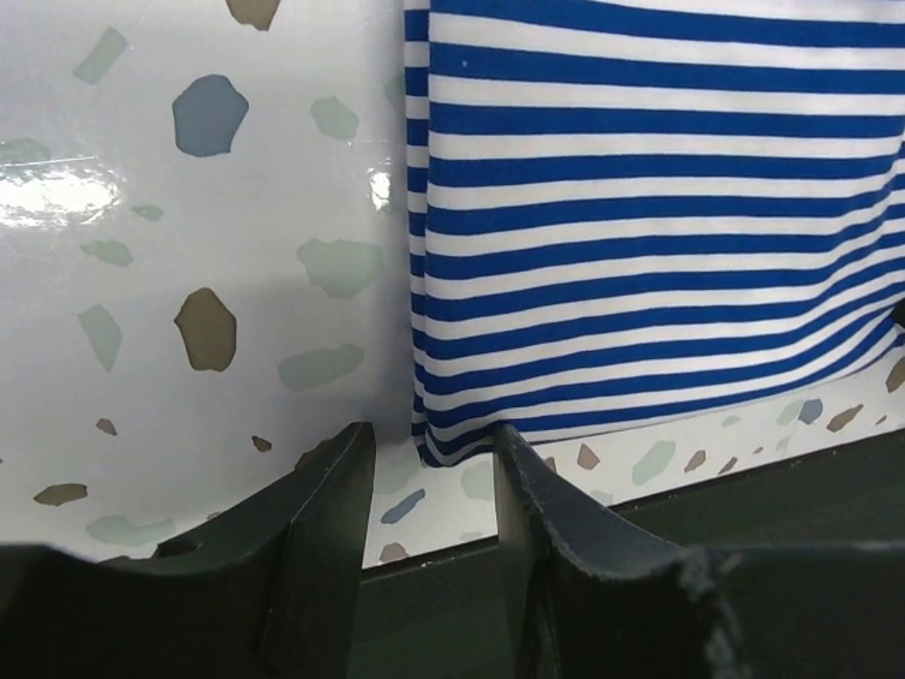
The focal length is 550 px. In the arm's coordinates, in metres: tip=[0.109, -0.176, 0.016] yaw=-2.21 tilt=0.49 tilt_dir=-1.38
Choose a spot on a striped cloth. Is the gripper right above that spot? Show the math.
Striped cloth: pixel (658, 184)
Going straight down, the gripper lands at: (429, 432)
Error right in the picture ≈ 0.057 m
Error up in the picture ≈ 0.064 m
Picture right, in the arm's axes = (cos(yaw), sin(yaw)) = (cos(-2.21), sin(-2.21)) = (-0.597, -0.803)
Picture up, in the arm's axes = (-sin(yaw), cos(yaw)) = (0.803, -0.597)
Move = error right × picture right + error up × picture up = 0.057 × (-0.597, -0.803) + 0.064 × (0.803, -0.597) = (0.017, -0.084) m
Target = tip + move = (0.109, -0.176) + (0.017, -0.084) = (0.126, -0.260) m
Length of the move = √(0.017² + (-0.084)²) = 0.086 m
Lined up (within 0.02 m)? 0.086 ≥ 0.02, so no
